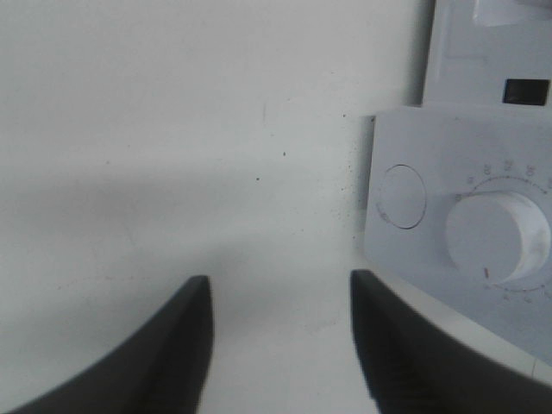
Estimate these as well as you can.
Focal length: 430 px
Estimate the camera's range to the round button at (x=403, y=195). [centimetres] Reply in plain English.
Seen from the camera, the round button at (x=403, y=195) lies at a depth of 23.2 cm.
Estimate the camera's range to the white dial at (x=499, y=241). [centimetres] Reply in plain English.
Seen from the camera, the white dial at (x=499, y=241) lies at a depth of 16.7 cm.
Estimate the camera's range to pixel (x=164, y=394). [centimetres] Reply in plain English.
Seen from the camera, pixel (x=164, y=394) lies at a depth of 7.4 cm.
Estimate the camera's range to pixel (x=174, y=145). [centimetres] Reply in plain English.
Seen from the camera, pixel (x=174, y=145) lies at a depth of 21.7 cm.
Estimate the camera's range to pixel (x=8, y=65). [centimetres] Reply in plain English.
Seen from the camera, pixel (x=8, y=65) lies at a depth of 18.0 cm.
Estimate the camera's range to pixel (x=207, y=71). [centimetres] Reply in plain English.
Seen from the camera, pixel (x=207, y=71) lies at a depth of 21.4 cm.
